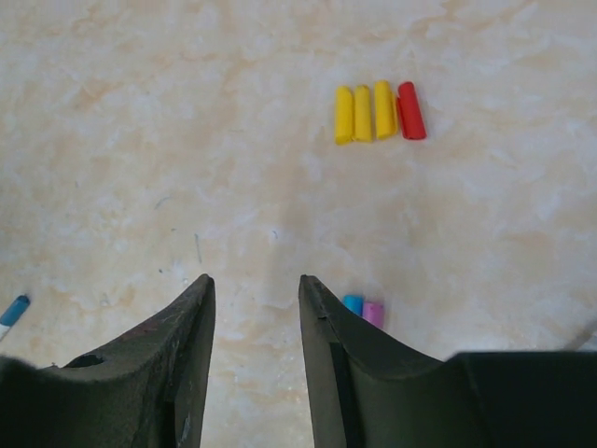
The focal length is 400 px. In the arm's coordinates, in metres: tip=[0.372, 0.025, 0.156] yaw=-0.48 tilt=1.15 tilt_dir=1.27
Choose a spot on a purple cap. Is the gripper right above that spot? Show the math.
Purple cap: at (373, 308)
Going straight down, the gripper lands at: (335, 303)
Error right in the picture: about 0.027 m
Error up in the picture: about -0.004 m
Picture right, in the arm's axes = (cos(yaw), sin(yaw)) = (cos(-0.48), sin(-0.48)) = (0.887, -0.462)
Picture up, in the arm's axes = (-sin(yaw), cos(yaw)) = (0.462, 0.887)
Move = error right * picture right + error up * picture up = 0.027 * (0.887, -0.462) + (-0.004) * (0.462, 0.887) = (0.022, -0.016) m
Target = tip + move = (0.372, 0.025) + (0.022, -0.016) = (0.394, 0.009) m
Distance to move = sqrt(0.022^2 + (-0.016)^2) = 0.027 m
Lined up (within 0.02 m)? 0.027 >= 0.02, so no
